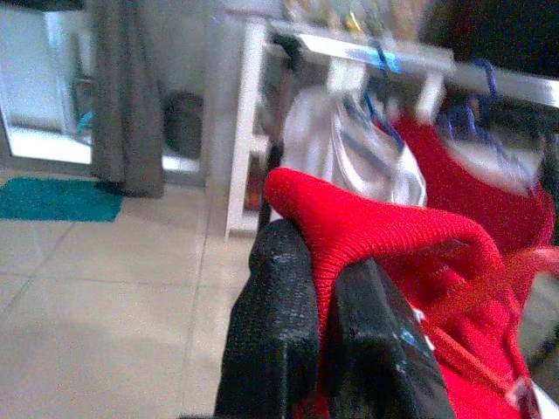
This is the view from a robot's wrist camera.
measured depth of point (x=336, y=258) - 0.07 m
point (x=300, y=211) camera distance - 0.08 m
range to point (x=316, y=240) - 0.07 m
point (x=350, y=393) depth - 0.06 m
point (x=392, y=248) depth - 0.07 m
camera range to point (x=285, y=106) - 0.58 m
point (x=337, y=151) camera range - 0.60 m
